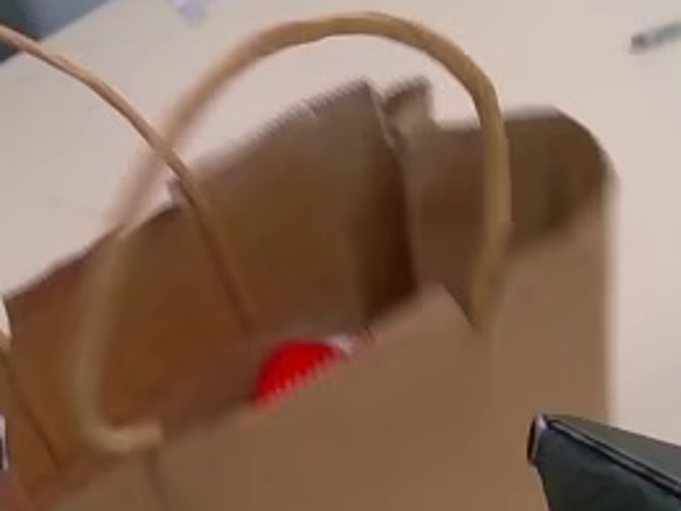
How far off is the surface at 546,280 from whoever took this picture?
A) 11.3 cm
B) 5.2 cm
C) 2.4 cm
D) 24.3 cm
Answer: D
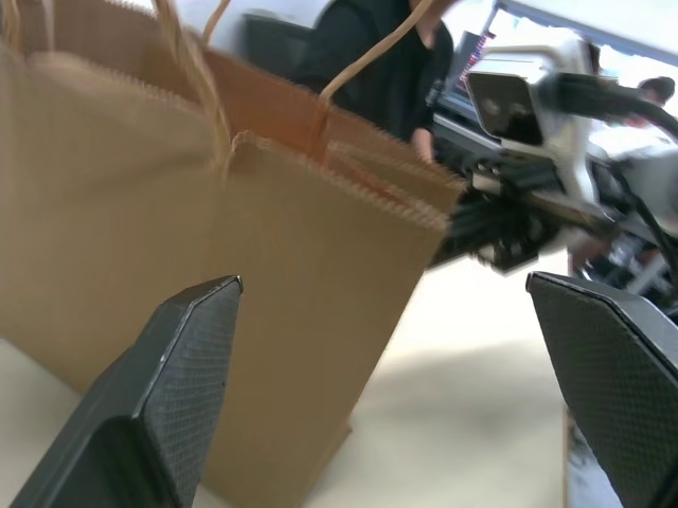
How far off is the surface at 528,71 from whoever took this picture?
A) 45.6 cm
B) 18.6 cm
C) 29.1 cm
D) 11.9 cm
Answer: B
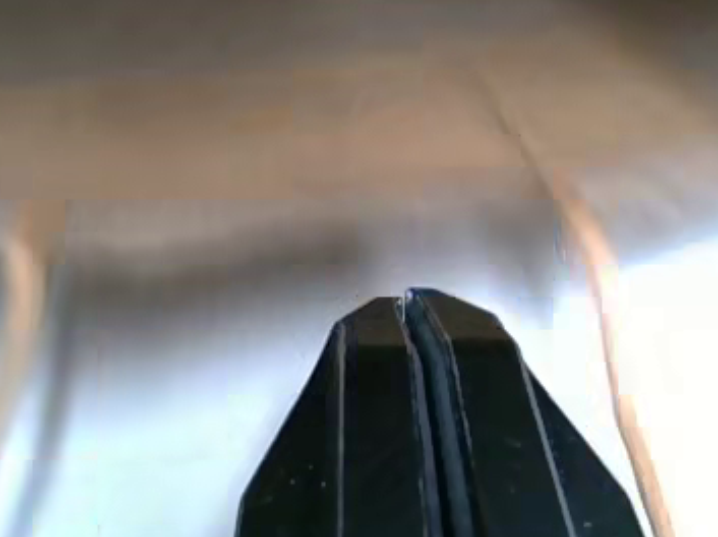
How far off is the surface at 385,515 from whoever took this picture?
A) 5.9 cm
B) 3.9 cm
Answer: A
